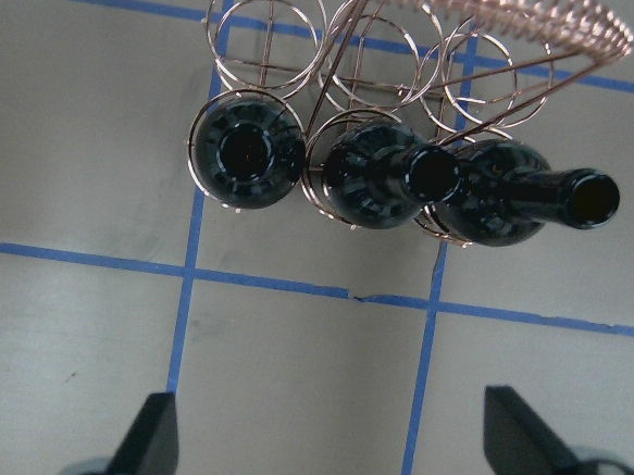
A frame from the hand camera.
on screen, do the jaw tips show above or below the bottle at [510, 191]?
below
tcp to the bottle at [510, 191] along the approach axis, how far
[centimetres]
13.2 centimetres
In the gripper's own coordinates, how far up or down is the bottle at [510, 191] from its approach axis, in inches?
up: 2.3 inches
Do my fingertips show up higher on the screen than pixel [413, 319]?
no
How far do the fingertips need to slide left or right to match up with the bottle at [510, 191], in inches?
right: 4.5 inches
